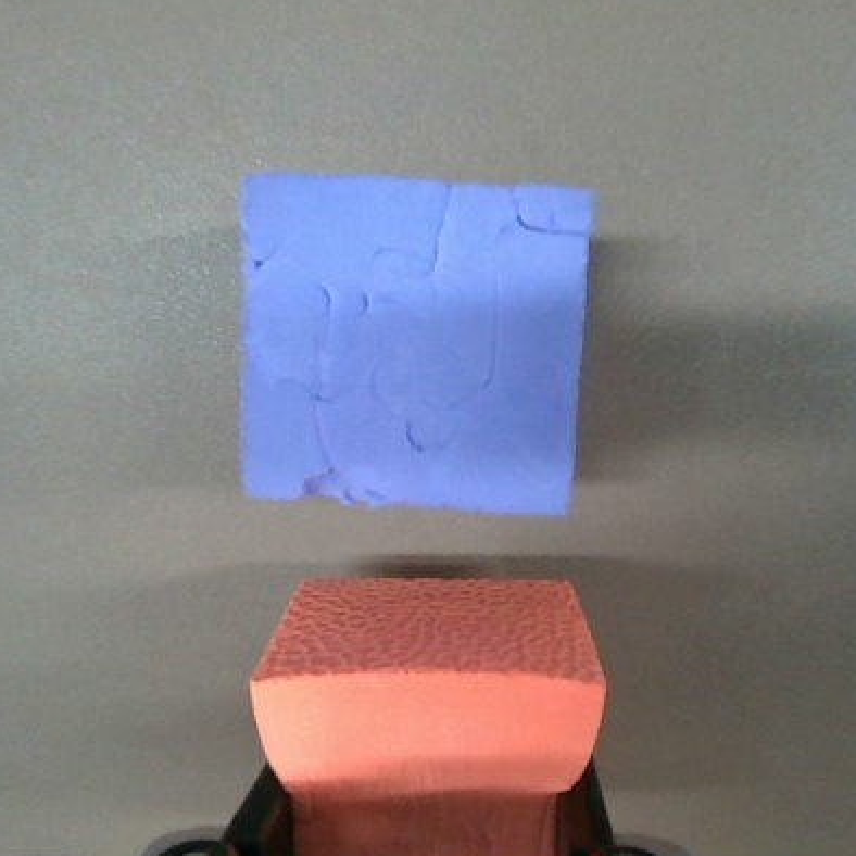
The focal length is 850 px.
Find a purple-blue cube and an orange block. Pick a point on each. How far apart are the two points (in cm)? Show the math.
Purple-blue cube: pixel (418, 303), depth ≈ 15.0 cm
Orange block: pixel (431, 709), depth ≈ 13.2 cm
Difference in the image plane ≈ 6.8 cm
Depth difference = 15.0 − 13.2 = 1.8 cm
Distance = √(difference in the image plane² + depth difference²) = √(6.8² + 1.8²) = 7.0 cm
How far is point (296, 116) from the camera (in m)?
0.196
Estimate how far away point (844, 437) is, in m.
0.214
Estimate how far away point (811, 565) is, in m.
0.221
